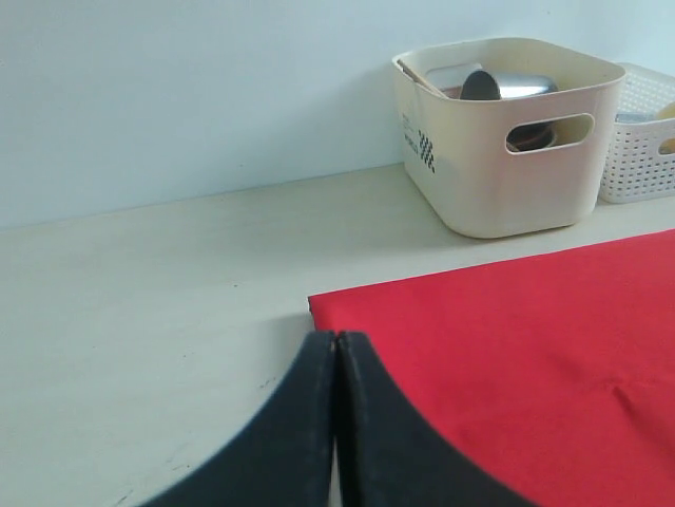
Q1. Relative to the hand, does the bin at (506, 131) fall on the left or right?
A1. right

Q2. From the fingertips, how far forward (along the gripper axis) is the bin in cm? Digits only.
A2. 35.3

